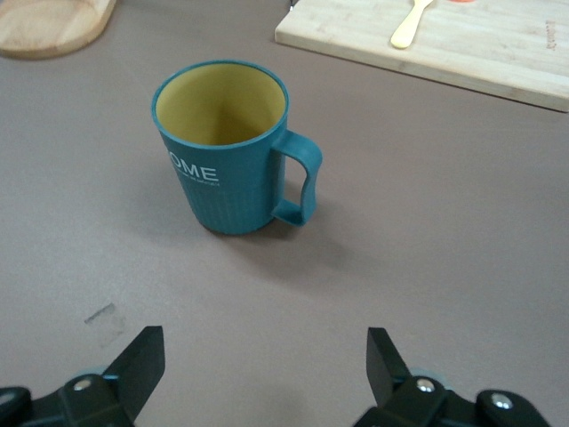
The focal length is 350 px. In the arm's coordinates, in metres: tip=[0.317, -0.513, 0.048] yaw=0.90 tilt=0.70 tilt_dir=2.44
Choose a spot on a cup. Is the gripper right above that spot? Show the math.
Cup: pixel (220, 111)
Spot straight below the gripper: (269, 371)
Error right in the image ~ -0.038 m
Error up in the image ~ 0.172 m
Image right, in the arm's axes = (cos(yaw), sin(yaw)) = (cos(0.90), sin(0.90)) = (0.622, 0.783)
Image up, in the arm's axes = (-sin(yaw), cos(yaw)) = (-0.783, 0.622)
Move = error right * image right + error up * image up = -0.038 * (0.622, 0.783) + 0.172 * (-0.783, 0.622) = (-0.158, 0.077) m
Goal = tip + move = (0.317, -0.513) + (-0.158, 0.077) = (0.159, -0.436) m
Length of the move = sqrt((-0.158)**2 + 0.077**2) = 0.176 m
Lined up (within 0.02 m)? 0.176 >= 0.02, so no
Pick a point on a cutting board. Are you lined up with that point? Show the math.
Cutting board: pixel (500, 48)
Spot straight below the gripper: (269, 371)
Error right in the image ~ 0.257 m
Error up in the image ~ 0.332 m
Image right, in the arm's axes = (cos(yaw), sin(yaw)) = (cos(0.90), sin(0.90)) = (0.622, 0.783)
Image up, in the arm's axes = (-sin(yaw), cos(yaw)) = (-0.783, 0.622)
Move = error right * image right + error up * image up = 0.257 * (0.622, 0.783) + 0.332 * (-0.783, 0.622) = (-0.100, 0.408) m
Goal = tip + move = (0.317, -0.513) + (-0.100, 0.408) = (0.217, -0.105) m
Length of the move = sqrt((-0.100)**2 + 0.408**2) = 0.420 m
Lined up (within 0.02 m)? 0.420 >= 0.02, so no
